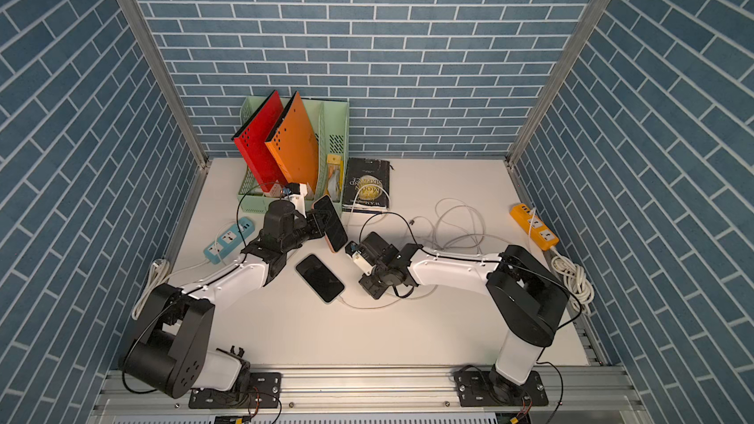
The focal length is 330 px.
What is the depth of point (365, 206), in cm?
106.4
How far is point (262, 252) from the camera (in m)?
0.67
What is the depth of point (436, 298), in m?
0.91
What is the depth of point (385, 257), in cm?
72.1
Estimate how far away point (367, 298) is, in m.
0.89
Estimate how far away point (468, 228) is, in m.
1.05
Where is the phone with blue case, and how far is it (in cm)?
(327, 285), 91.1 cm
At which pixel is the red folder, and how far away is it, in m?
(250, 140), 0.887 m
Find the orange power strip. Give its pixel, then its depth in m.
(523, 215), 1.044 m
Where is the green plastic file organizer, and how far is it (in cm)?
(251, 194), 111.7 cm
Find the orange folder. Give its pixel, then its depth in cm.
(292, 140), 89.5 cm
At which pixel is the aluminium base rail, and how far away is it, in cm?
(361, 408), 73.9 cm
